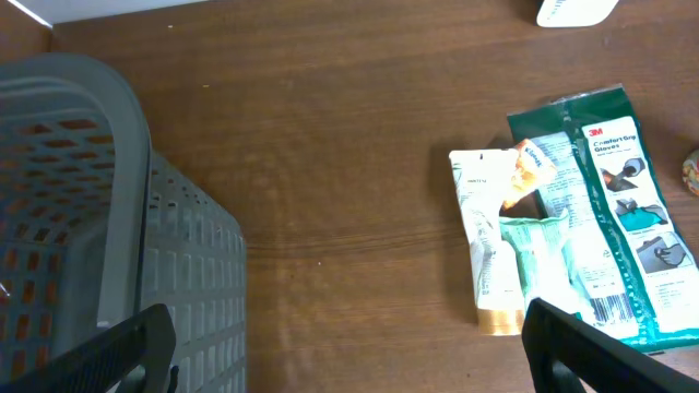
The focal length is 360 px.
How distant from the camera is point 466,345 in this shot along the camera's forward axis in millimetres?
403

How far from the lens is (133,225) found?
17.3cm

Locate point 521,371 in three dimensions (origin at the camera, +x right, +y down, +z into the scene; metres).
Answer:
(0.190, 0.195, 0.392)

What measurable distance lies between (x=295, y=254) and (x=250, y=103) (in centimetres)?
22.6

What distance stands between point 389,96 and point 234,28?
26.4 centimetres

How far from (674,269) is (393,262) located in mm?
303

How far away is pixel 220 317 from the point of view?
13.28 inches

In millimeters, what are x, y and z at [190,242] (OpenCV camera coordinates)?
(-128, 37, 282)

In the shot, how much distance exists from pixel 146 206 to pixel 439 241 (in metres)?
0.334

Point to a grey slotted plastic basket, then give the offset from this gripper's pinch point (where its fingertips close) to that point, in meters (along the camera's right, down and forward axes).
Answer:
(76,218), offset (-0.333, -0.007, 0.333)

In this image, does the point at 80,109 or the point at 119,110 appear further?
the point at 80,109

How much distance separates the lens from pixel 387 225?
44.4 centimetres

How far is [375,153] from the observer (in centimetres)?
46.7

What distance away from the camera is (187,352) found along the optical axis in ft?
0.844

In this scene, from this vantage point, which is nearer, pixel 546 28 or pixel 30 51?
pixel 546 28

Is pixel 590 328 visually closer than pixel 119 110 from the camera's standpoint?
Yes

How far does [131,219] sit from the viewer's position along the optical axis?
0.173m

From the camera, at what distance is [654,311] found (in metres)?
0.376
